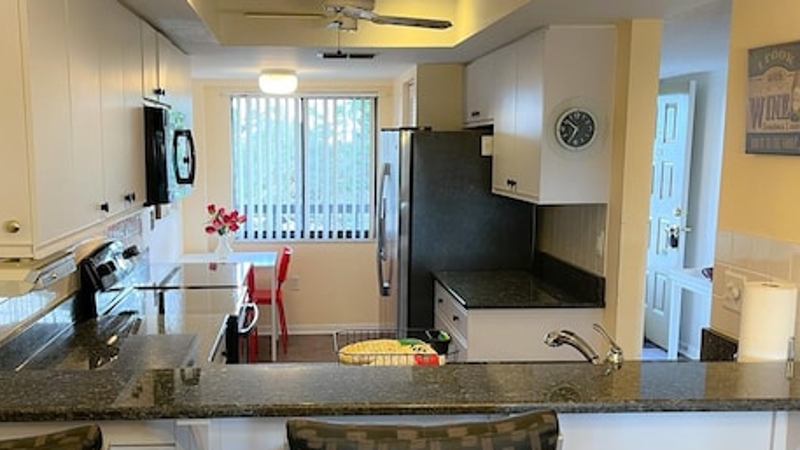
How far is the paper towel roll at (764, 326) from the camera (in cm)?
211.5
